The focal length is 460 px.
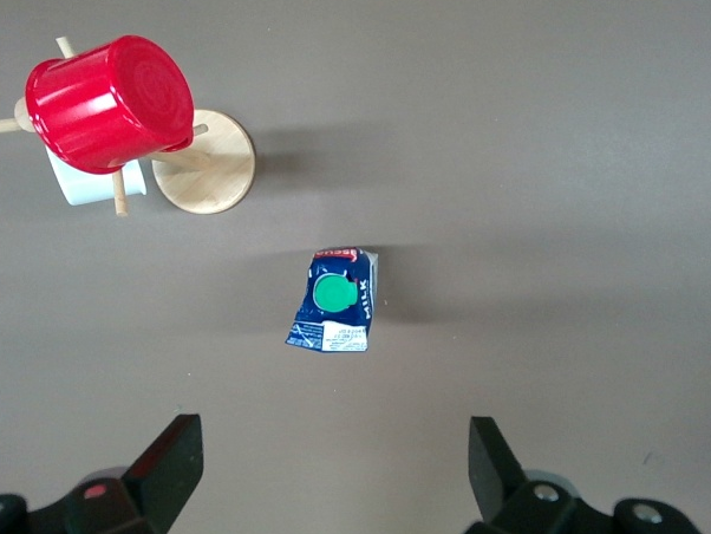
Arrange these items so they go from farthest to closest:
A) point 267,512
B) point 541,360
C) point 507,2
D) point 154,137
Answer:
point 267,512 > point 541,360 > point 507,2 > point 154,137

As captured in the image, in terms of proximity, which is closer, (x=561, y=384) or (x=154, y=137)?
(x=154, y=137)

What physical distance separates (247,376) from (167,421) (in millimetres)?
128

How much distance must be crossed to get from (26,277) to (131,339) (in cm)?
15.7

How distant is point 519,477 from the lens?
0.375 ft

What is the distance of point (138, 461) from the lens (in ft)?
0.398

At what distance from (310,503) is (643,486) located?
44.7 cm

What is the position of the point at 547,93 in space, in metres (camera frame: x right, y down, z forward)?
(0.229, -0.206, 0.540)

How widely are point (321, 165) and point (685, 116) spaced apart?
1.442 ft

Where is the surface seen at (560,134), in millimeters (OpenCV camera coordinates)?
(247, -160, 545)

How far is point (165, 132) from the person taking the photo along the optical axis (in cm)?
29.0

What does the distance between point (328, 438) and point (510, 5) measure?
581 mm

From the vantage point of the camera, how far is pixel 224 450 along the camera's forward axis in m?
0.614

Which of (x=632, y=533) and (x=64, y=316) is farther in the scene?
(x=64, y=316)

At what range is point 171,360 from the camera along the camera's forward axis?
60.2 cm

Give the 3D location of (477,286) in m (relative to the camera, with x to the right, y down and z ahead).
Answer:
(0.153, 0.024, 0.572)

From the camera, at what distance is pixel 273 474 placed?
61.6 cm

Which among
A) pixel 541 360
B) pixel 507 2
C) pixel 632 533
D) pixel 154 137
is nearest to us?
pixel 632 533

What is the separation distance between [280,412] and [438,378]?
21.3 cm

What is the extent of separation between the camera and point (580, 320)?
1.873 feet

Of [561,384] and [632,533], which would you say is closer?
[632,533]

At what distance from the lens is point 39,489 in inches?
24.91

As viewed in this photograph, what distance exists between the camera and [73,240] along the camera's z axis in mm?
587
